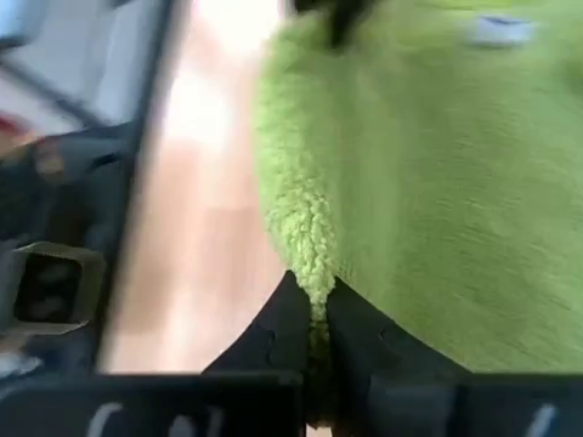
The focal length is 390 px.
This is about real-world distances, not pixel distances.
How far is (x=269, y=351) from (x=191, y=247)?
0.142 meters

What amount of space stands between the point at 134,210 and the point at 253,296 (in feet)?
0.318

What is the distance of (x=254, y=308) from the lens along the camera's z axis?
0.169 meters

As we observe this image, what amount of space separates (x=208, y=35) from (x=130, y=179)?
3.56 inches

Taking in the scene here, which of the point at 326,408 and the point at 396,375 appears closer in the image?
the point at 396,375

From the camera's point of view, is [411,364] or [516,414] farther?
[411,364]

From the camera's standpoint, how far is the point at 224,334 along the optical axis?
0.580 feet

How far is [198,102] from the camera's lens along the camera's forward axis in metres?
0.209

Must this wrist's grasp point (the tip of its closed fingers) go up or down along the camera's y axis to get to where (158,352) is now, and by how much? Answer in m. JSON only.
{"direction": "down", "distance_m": 0.050}

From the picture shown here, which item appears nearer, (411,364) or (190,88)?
(411,364)

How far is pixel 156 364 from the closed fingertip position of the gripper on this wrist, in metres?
0.131

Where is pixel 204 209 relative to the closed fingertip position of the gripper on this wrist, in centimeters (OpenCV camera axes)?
(-5.0, -2.3, 8.6)

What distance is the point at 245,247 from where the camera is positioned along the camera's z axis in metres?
0.177

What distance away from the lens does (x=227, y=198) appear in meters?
0.187

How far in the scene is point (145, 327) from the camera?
209 mm

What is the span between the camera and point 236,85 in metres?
0.195

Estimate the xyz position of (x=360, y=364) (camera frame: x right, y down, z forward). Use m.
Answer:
(0.011, 0.024, 0.064)

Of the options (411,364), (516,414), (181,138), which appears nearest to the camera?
(516,414)

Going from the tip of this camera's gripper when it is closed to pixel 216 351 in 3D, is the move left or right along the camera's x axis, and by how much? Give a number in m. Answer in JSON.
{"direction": "left", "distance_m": 0.041}

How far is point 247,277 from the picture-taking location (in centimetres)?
17.4

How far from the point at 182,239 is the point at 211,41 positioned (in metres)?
0.107

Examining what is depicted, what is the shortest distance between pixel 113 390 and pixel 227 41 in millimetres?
201

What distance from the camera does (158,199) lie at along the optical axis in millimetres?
217

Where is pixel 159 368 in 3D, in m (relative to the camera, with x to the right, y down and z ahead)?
(-0.067, 0.076, 0.197)

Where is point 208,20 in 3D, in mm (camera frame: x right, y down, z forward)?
(-46, -109, 215)

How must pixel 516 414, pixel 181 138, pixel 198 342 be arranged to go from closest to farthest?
pixel 516 414, pixel 198 342, pixel 181 138

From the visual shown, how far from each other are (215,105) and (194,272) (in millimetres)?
85
